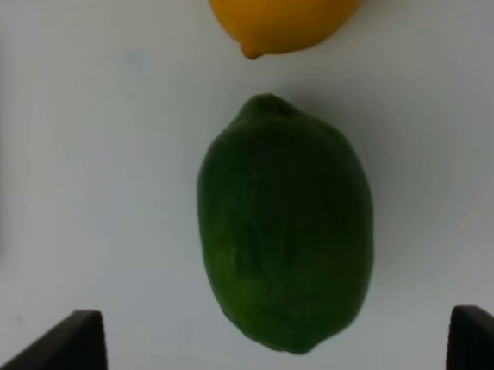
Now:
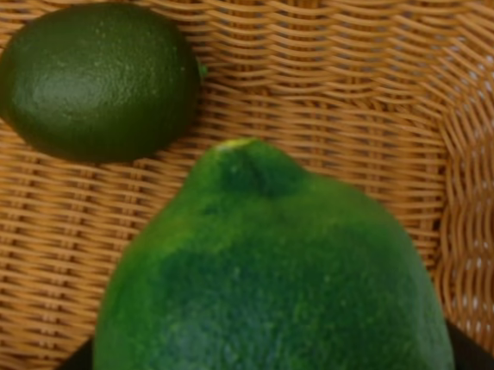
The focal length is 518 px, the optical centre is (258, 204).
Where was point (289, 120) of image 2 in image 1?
out of view
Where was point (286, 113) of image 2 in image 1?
out of view
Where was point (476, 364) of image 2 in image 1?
on the gripper
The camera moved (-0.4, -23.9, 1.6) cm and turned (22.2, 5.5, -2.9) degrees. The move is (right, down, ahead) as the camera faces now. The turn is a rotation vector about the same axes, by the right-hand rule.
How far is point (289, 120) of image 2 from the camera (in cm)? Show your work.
Match in image 1: out of view, so can't triangulate
Depth: about 23.5 cm
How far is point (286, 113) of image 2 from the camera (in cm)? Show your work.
Match in image 1: out of view, so can't triangulate
Depth: about 23.5 cm
